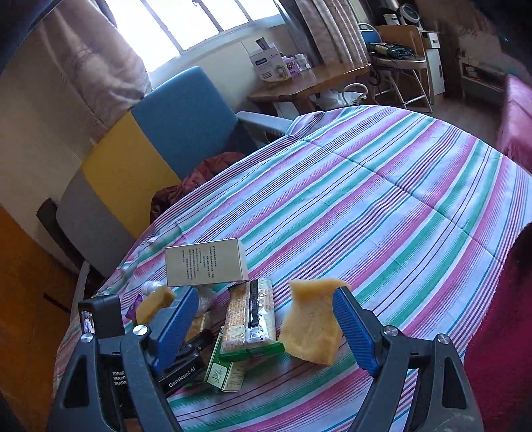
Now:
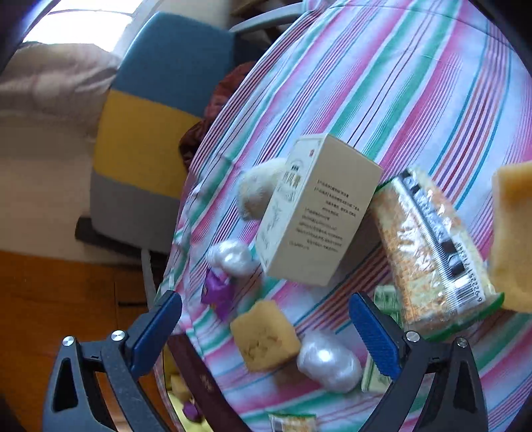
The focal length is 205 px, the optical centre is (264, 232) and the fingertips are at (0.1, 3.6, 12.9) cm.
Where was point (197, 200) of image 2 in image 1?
[149, 247]
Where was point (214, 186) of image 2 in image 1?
[164, 243]
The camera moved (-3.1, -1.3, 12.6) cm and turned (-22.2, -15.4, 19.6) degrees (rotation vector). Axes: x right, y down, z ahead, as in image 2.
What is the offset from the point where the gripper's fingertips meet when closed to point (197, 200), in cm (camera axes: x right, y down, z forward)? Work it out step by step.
Same point in image 1: (149, 247)
Lens distortion: too large to triangulate
Estimated depth ≈ 31.8 cm
Right of the camera ≈ -10.9 cm
Down from the camera ≈ -5.1 cm
Offset = (right, down, depth) - fingertips = (-10.9, -5.1, 31.8) - (0.1, 3.6, 12.9) = (-11.0, -8.7, 18.9) cm
Between the fingers? no
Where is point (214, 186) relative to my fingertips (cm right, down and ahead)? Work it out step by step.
Same point in image 1: (164, 243)
Lens distortion: small
Corrected for the turn = (164, 243) rotated by (22.2, 15.4, -19.6) degrees = (219, 188)
Parallax in x = 219 - 214 = 5 px, too small to triangulate
Estimated depth ≈ 30.4 cm
Right of the camera ≈ -7.7 cm
Down from the camera ≈ -7.0 cm
Offset = (right, down, depth) - fingertips = (-7.7, -7.0, 30.4) - (0.1, 3.6, 12.9) = (-7.8, -10.6, 17.5) cm
Between the fingers? no
